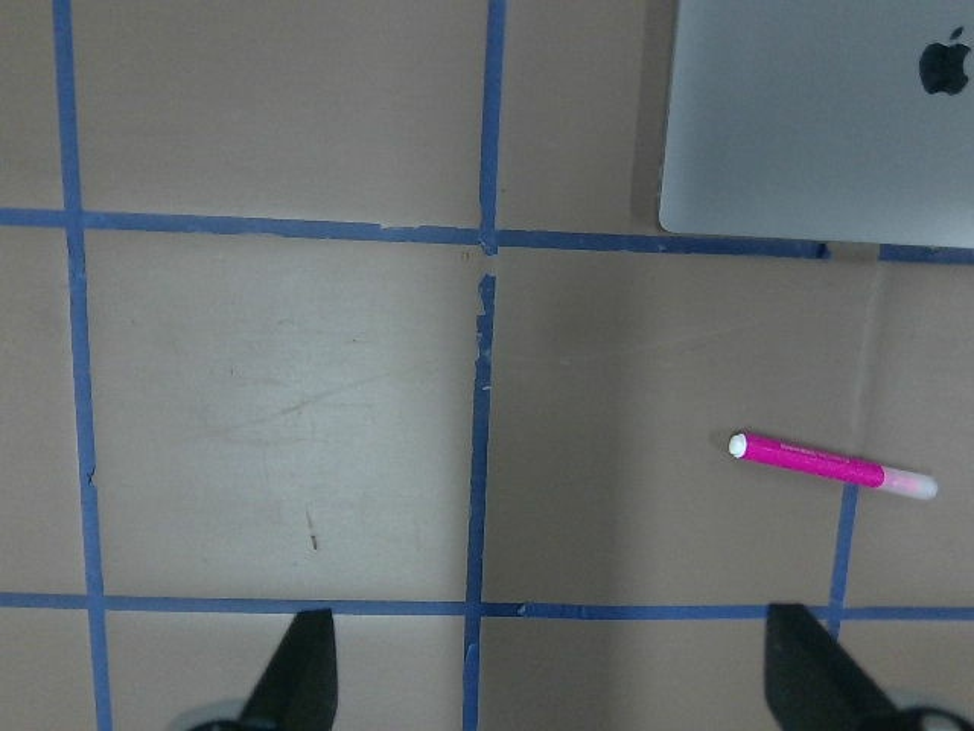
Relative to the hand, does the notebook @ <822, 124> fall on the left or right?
right
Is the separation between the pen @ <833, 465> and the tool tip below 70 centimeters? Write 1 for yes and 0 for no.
1
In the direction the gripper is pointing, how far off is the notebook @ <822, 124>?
260 millimeters
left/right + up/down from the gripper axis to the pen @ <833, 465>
right: 202 millimeters, down: 33 millimeters
